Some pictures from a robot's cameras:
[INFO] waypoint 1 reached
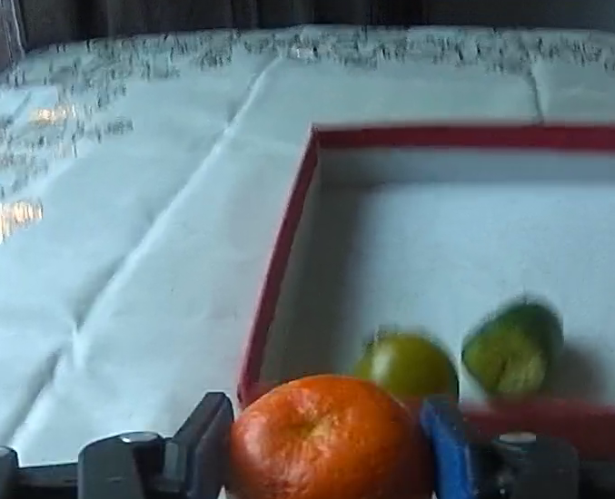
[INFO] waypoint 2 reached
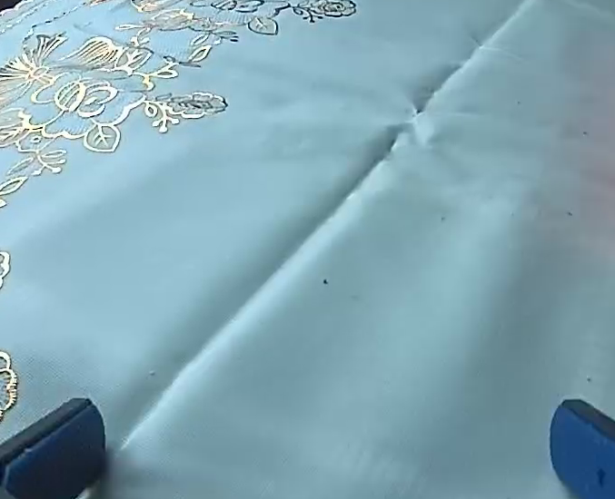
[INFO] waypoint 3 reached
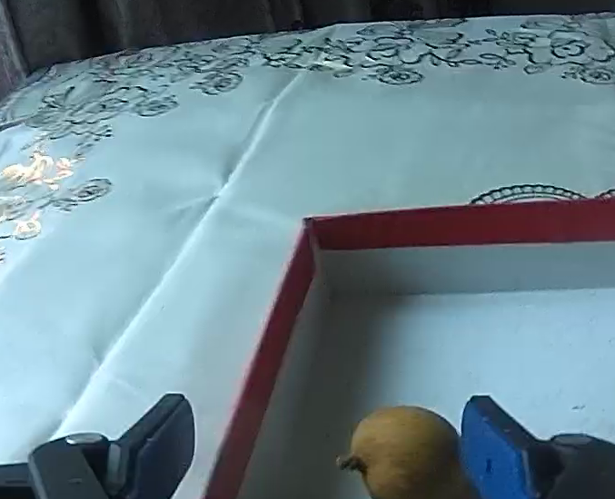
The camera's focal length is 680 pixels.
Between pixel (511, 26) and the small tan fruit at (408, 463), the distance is 366 mm.
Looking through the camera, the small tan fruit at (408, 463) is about 161 mm away.
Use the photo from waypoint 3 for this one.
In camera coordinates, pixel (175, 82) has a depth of 457 mm.
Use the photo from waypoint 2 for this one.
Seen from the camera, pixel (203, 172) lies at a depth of 235 mm.
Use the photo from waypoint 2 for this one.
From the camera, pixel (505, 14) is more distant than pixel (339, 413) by 195 mm.
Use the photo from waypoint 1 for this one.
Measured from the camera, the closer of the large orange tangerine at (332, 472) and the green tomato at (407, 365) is the large orange tangerine.
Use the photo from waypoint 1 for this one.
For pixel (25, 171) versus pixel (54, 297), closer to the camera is pixel (54, 297).
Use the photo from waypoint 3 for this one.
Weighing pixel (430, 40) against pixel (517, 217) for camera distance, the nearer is pixel (517, 217).
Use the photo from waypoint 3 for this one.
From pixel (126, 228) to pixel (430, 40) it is 245 mm.
